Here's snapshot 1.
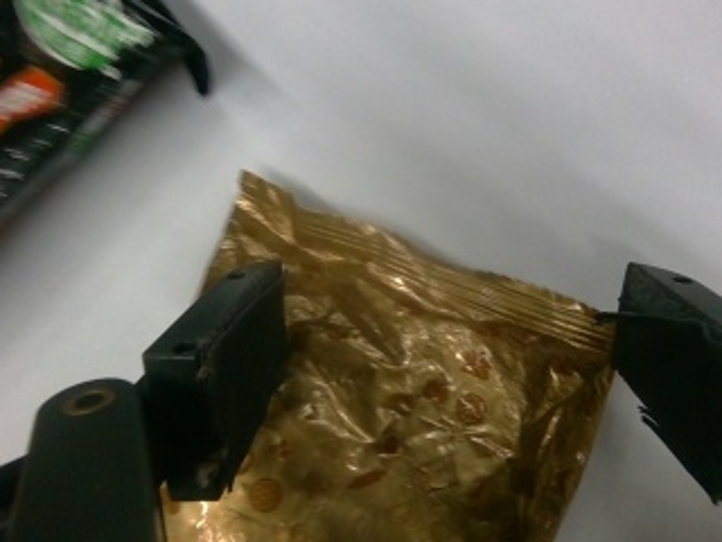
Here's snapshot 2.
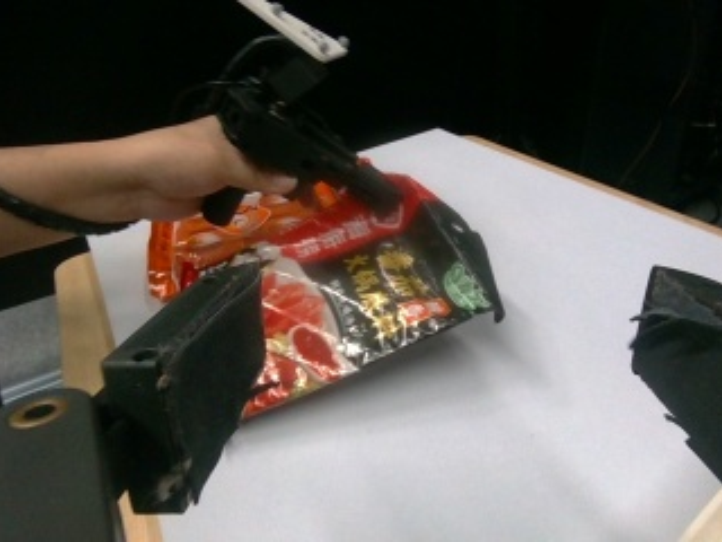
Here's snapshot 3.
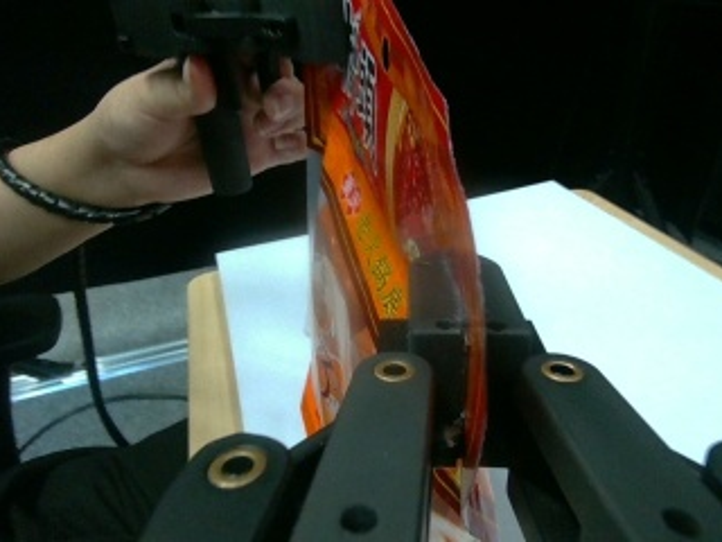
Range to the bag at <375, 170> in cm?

Maybe 16.1cm.

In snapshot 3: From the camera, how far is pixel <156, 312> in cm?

Around 161.2cm.

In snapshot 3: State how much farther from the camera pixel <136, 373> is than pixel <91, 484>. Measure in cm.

About 100.8cm further away.

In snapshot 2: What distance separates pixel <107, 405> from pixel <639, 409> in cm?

Estimated: 30.8cm.

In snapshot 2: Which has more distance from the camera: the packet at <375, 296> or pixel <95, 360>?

It would be pixel <95, 360>.

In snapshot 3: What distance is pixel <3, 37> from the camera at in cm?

Close to 102.6cm.

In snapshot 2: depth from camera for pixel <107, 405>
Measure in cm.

It's 7.2cm away.

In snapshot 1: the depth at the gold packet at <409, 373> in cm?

That's 9.3cm.

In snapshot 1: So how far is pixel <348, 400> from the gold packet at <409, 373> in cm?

Roughly 1.3cm.

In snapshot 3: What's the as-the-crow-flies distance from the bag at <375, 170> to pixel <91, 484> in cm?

Approximately 37.3cm.

